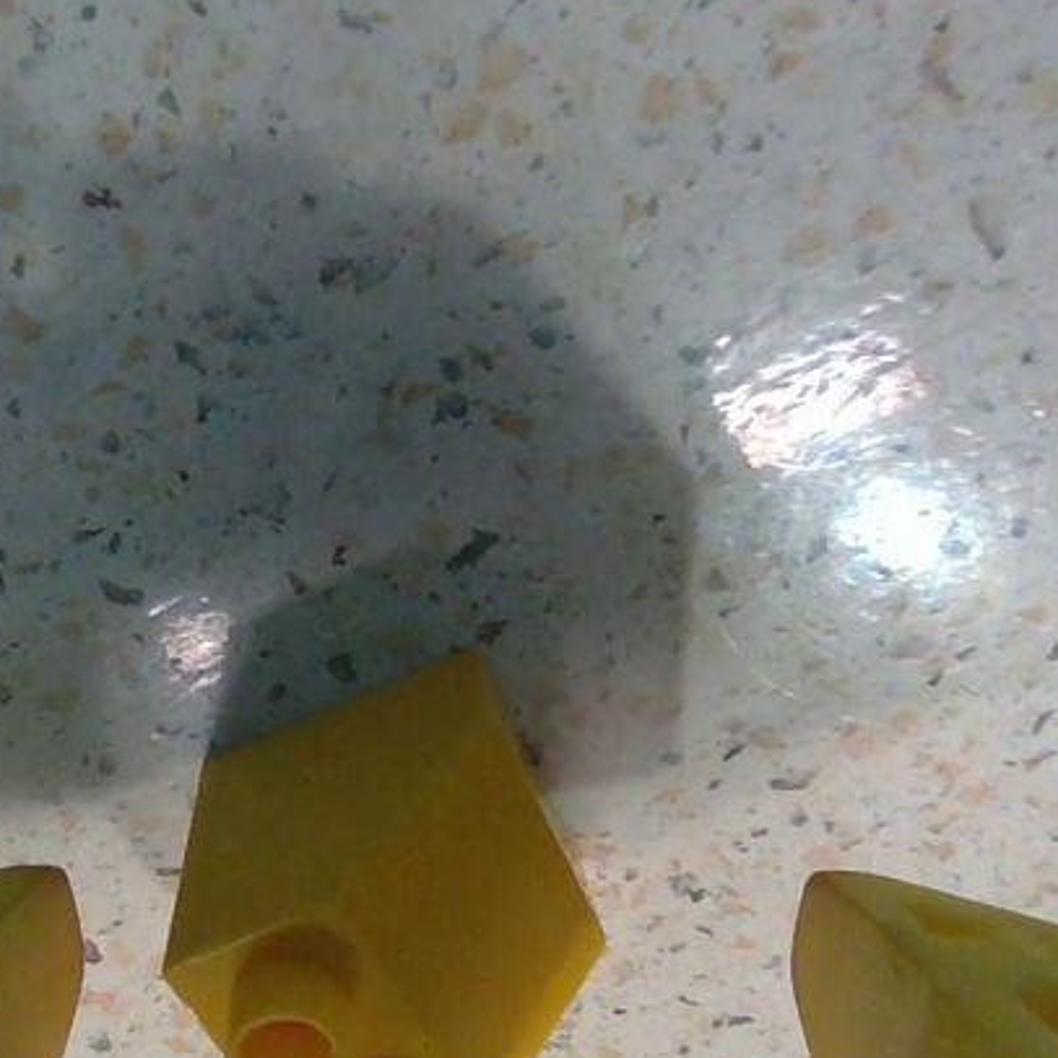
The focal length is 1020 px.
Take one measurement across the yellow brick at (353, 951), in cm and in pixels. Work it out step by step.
Actual size: about 3.7 cm
Edge pixels: (199, 1019), (568, 858)
Size in pixels = sqrt((568 - 199)^2 + (1019 - 858)^2) = 403 px
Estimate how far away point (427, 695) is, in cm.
9.8
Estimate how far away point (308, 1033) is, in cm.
8.0
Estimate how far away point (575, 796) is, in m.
0.110
